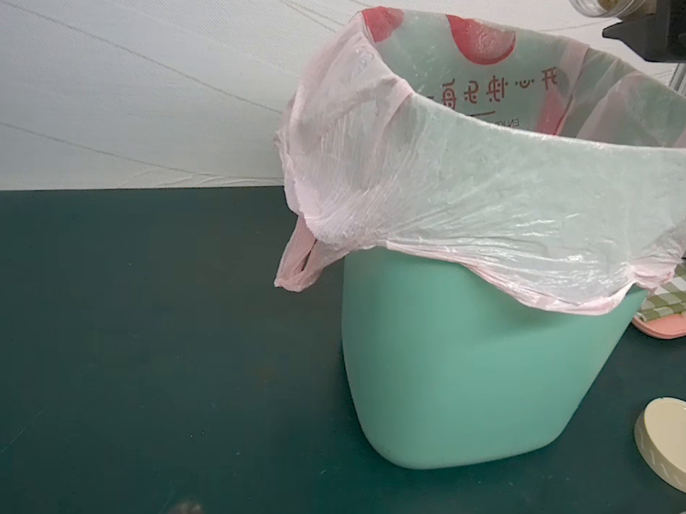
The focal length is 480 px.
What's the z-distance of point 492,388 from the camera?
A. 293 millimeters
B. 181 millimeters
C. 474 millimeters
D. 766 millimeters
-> A.
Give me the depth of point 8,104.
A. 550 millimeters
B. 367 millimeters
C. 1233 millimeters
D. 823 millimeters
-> A.
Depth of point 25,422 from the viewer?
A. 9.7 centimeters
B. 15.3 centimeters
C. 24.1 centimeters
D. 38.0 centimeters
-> D.
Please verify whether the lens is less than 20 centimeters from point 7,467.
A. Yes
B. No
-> B.
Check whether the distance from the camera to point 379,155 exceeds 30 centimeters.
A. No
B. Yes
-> A.
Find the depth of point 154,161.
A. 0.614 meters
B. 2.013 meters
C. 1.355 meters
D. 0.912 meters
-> A.
